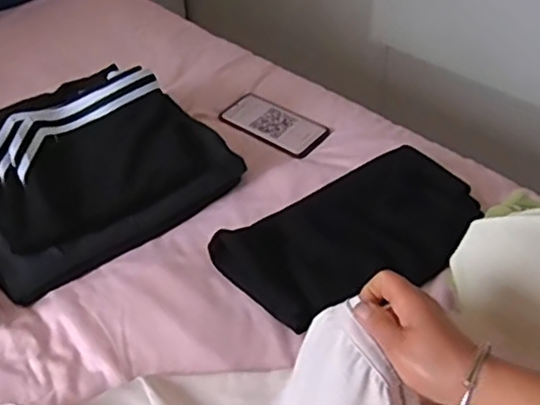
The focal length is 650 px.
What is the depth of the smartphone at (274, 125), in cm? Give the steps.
Opposite edges: (230, 105), (317, 145)
Real size across the view ~ 14.6 cm
Apparent size = sqrt((317 - 230)**2 + (145 - 105)**2) = 96 px
Distance = focal length * real size / apparent size = 650 * 14.6 / 96 = 98.9 cm
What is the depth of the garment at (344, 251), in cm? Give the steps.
Opposite edges: (244, 293), (470, 188)
Real size across the view ~ 29.0 cm
Apparent size = sqrt((470 - 244)**2 + (293 - 188)**2) = 249 px
Distance = focal length * real size / apparent size = 650 * 29.0 / 249 = 75.7 cm
